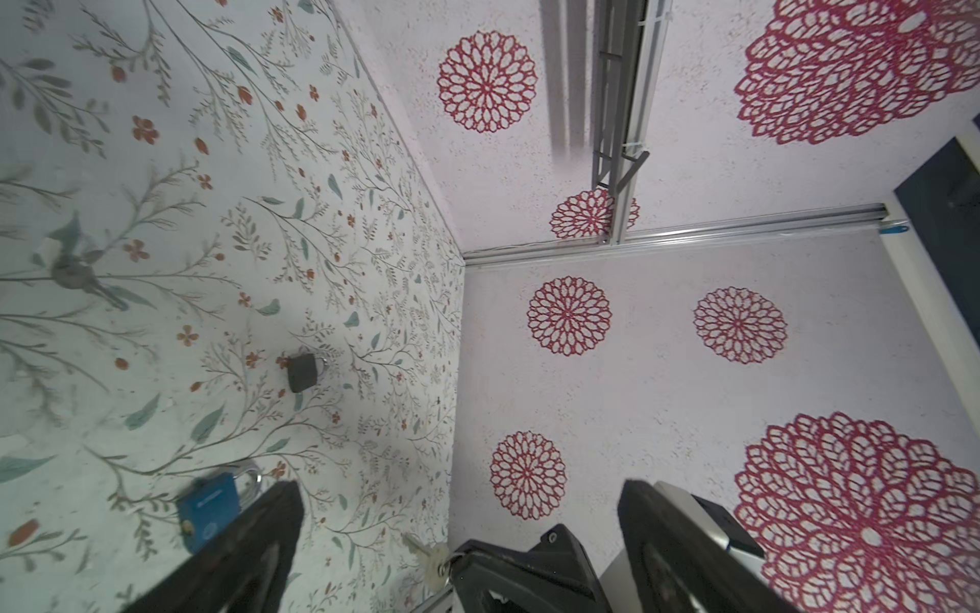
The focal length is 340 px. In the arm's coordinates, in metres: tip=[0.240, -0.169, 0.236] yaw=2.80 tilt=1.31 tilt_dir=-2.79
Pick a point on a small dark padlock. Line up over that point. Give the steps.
Small dark padlock: at (301, 367)
Going straight down, the gripper lands at: (3, 448)
Gap right in the image ≈ 0.186 m
Gap up in the image ≈ 0.044 m
Image right, in the arm's axes = (cos(yaw), sin(yaw)) = (cos(2.80), sin(2.80)) = (-0.942, 0.335)
Image up, in the arm's axes = (-sin(yaw), cos(yaw)) = (-0.335, -0.942)
Move = gap right × image right + gap up × image up = 0.186 × (-0.942, 0.335) + 0.044 × (-0.335, -0.942) = (-0.190, 0.021) m
New position = tip + move = (0.240, -0.169) + (-0.190, 0.021) = (0.050, -0.148) m
Distance to move = √((-0.190)² + 0.021²) = 0.191 m
Lined up before moving (within 0.02 m)? 0.191 ≥ 0.02, so no
